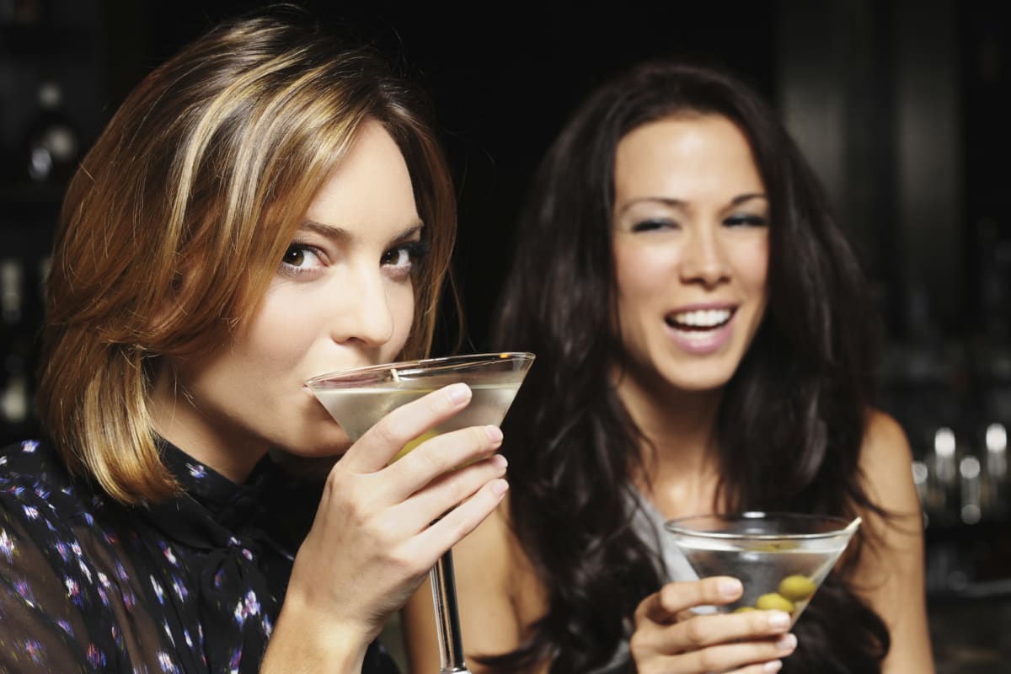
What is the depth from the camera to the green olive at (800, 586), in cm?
151.7
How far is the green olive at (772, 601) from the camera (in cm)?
151.2
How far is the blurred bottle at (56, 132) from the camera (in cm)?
360.5
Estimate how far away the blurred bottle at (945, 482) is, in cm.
337.9
